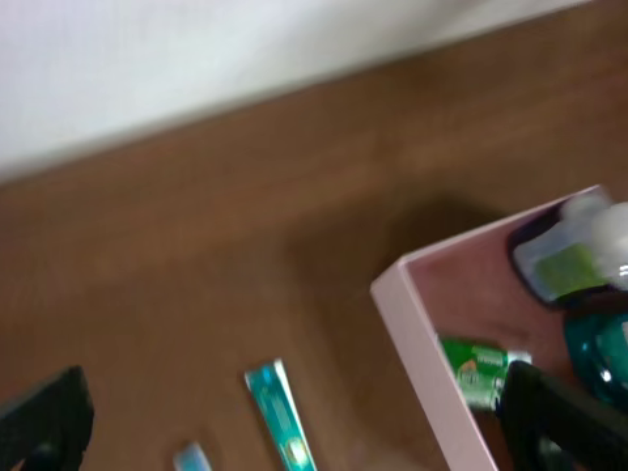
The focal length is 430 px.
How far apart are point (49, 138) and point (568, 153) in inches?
21.89

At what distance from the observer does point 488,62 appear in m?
0.52

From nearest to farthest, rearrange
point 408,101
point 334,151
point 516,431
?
point 516,431 < point 334,151 < point 408,101

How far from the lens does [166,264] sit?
0.40 meters

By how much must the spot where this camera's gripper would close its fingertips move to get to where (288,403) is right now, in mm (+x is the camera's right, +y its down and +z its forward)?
(-18, 109, 265)

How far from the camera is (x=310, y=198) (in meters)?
0.44

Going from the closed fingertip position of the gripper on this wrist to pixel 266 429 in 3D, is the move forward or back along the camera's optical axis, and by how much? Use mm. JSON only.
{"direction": "forward", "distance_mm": 266}

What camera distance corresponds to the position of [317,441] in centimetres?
36.2

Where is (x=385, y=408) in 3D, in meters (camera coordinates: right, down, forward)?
(0.063, 0.154, 0.377)

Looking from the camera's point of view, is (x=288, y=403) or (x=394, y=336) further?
(x=394, y=336)

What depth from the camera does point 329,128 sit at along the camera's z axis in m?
0.47

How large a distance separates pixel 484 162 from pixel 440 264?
135 mm

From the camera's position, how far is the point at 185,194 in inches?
16.74

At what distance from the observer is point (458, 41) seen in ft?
1.74

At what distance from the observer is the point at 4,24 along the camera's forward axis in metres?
0.29

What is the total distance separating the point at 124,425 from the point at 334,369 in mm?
185

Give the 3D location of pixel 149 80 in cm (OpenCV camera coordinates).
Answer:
(-15.5, -14.6, 39.3)

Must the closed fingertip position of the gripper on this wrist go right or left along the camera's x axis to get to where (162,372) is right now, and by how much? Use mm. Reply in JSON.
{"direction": "left", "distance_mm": 129}

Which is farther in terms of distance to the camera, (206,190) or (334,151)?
(334,151)

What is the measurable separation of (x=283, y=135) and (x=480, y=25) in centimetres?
28.8

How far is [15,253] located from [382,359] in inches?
14.11

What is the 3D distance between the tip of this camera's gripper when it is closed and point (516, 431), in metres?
0.05

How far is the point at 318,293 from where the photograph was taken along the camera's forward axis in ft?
1.33

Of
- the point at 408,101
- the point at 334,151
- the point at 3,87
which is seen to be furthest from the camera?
the point at 408,101

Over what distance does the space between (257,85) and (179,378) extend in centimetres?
31.0

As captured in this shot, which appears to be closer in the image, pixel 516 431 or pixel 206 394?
pixel 516 431

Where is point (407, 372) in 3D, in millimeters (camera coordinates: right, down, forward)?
(85, 125, 389)
